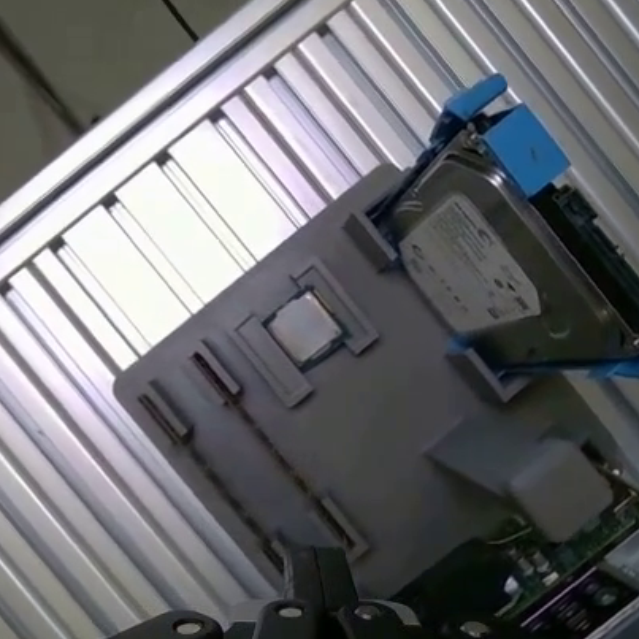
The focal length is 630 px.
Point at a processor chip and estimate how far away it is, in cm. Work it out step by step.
Position in the image: (303, 327)
Edges: (286, 305), (324, 354)
Size in pixels = √((324 - 286)² + (354 - 305)²) = 62 px
Real size ≈ 3.4 cm
Depth = focal length · real size / size in pixels = 630 · 3.4 / 62 = 34.5 cm
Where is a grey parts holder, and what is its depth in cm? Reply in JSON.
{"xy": [298, 401], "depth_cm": 35.2}
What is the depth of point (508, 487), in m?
0.23
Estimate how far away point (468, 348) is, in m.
0.32
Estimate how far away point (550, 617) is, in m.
0.34
